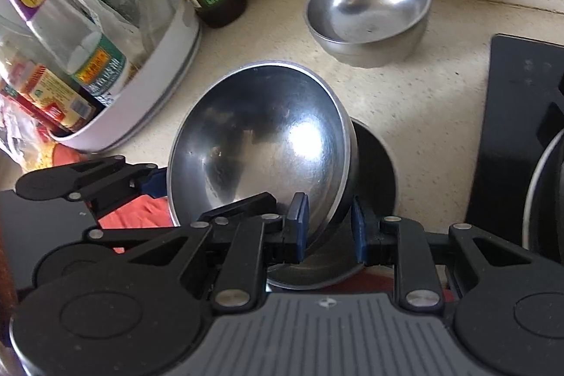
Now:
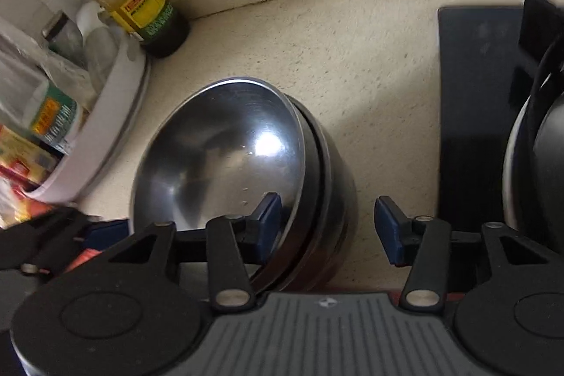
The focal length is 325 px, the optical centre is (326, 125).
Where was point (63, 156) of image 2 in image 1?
[103, 107]
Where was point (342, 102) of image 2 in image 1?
[394, 105]
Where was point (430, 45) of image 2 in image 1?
[480, 68]
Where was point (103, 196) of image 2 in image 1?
[137, 152]
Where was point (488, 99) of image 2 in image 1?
[524, 128]
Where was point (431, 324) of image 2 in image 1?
on the gripper
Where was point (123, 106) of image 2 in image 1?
[172, 68]
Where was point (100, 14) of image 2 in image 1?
out of view
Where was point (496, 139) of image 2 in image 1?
[527, 164]
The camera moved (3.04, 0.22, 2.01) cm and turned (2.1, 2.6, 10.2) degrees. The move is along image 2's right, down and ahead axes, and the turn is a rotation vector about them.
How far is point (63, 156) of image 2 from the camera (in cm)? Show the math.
In image 1: (103, 107)
Lens distortion: too large to triangulate
Estimated depth ≈ 31.1 cm
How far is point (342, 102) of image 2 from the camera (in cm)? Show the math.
In image 1: (394, 105)
Lens distortion: small
Corrected for the turn = (394, 105) rotated by (-2.1, -2.6, -10.2) degrees = (375, 107)
Parallax in x = 375 − 342 = 33 px
Pixels from centre = 375 − 326 = 49 px
Depth = (focal length × move right − pixels from centre × move ahead) / parallax = (325 × 3.04 − 49 × 2.01) / 33 = (988 − 98.49) / 33 = 889.51 / 33 = 27.0 cm
